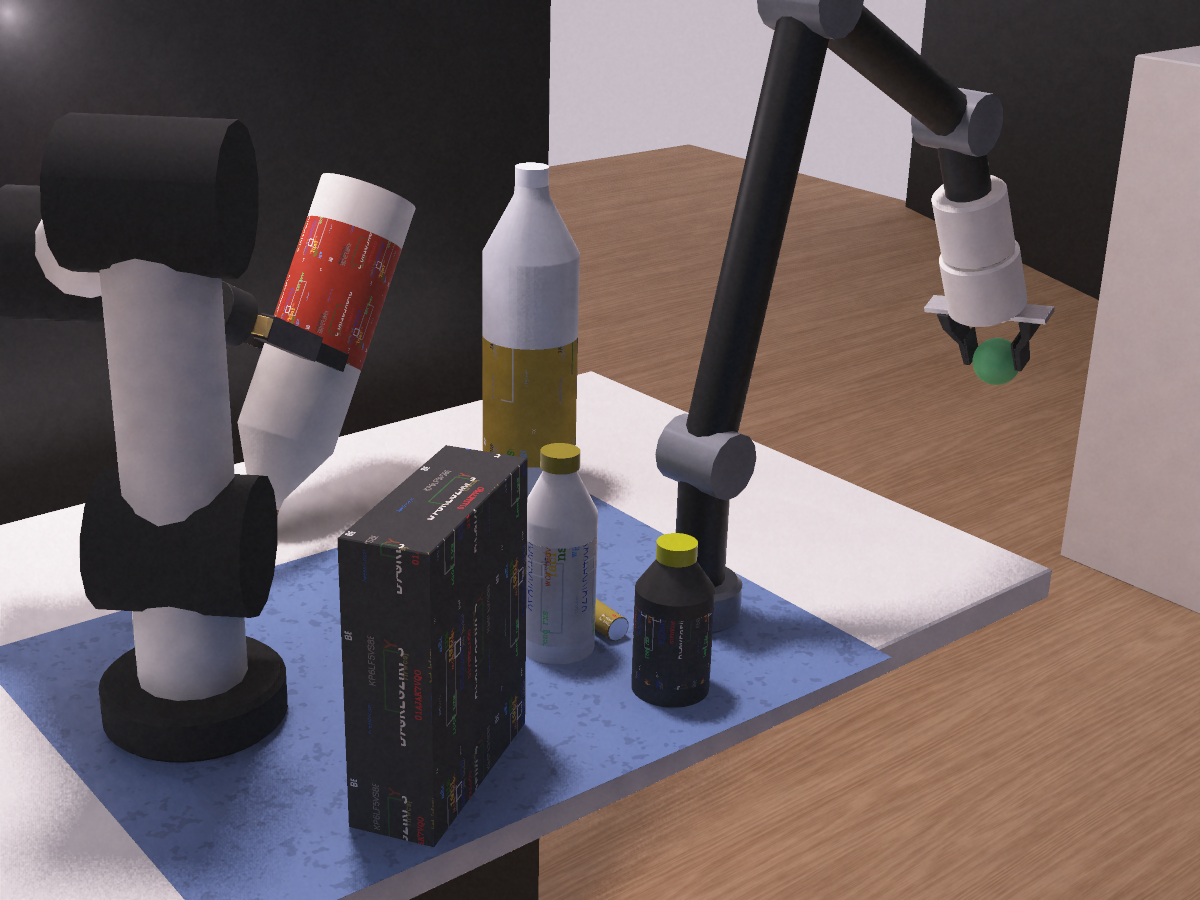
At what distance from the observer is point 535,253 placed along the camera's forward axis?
1.425m

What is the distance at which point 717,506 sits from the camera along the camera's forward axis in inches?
49.93

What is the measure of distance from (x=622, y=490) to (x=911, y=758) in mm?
1466

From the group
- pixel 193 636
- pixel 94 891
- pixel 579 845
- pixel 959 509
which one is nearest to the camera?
pixel 94 891

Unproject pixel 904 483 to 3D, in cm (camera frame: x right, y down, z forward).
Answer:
(73.9, 8.1, 393.9)

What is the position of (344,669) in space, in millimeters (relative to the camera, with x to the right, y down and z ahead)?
(-158, 136, 1003)

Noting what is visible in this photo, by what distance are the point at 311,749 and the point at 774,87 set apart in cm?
58.3

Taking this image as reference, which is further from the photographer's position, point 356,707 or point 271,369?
point 271,369

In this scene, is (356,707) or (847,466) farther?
(847,466)

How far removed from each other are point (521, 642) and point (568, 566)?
0.330 feet

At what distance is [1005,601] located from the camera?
1.389 m

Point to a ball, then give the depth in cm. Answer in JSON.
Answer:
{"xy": [994, 361], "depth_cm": 152.9}

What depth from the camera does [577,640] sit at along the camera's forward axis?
4.085ft

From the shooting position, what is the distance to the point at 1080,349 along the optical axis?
491.3 centimetres

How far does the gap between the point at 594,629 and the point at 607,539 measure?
0.200m

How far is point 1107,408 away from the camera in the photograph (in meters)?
3.406

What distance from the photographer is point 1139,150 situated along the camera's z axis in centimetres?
321.0

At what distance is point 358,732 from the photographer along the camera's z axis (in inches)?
40.05
